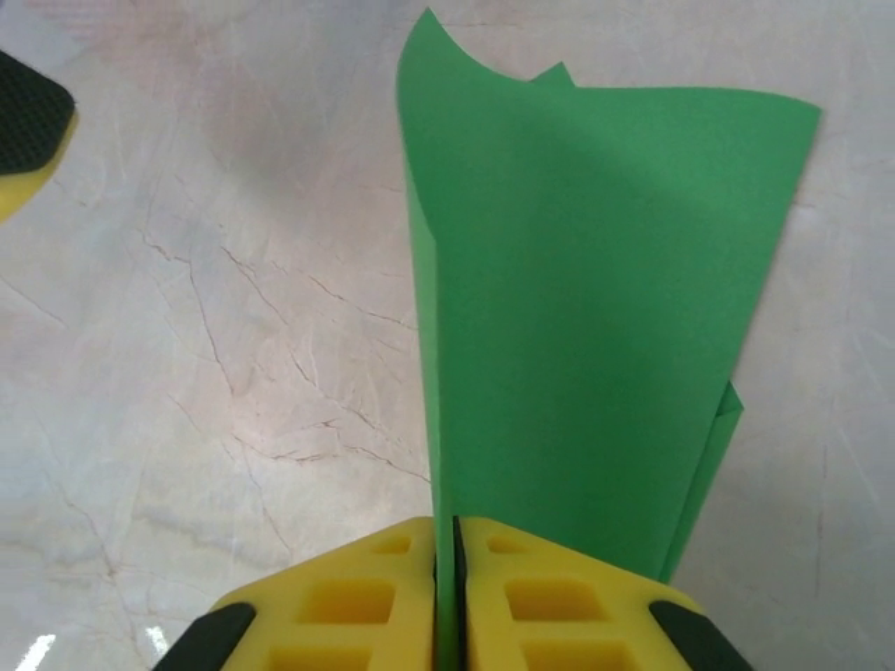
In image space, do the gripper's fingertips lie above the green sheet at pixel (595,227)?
no

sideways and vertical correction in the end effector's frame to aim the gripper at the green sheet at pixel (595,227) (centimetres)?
3.2 cm to the right; 4.1 cm up

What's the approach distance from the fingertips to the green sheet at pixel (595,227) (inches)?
~2.0 in

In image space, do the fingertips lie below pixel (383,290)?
yes

